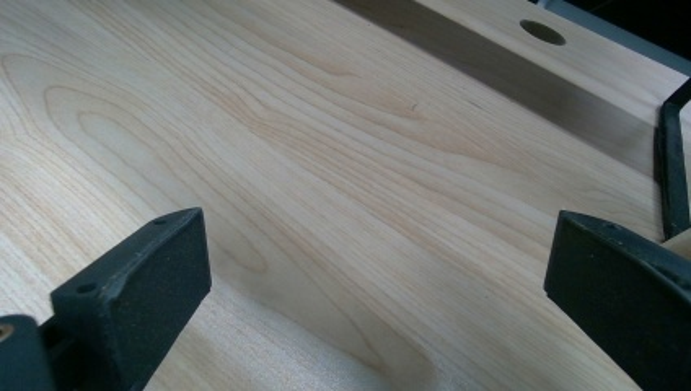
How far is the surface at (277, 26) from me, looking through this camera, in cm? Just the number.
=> 33.1
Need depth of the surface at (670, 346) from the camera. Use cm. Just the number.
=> 6.3
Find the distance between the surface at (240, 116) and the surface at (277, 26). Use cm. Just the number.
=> 13.9
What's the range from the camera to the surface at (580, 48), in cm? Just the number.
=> 50.2
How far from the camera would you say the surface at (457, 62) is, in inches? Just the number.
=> 14.8
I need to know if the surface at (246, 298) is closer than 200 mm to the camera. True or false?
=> true
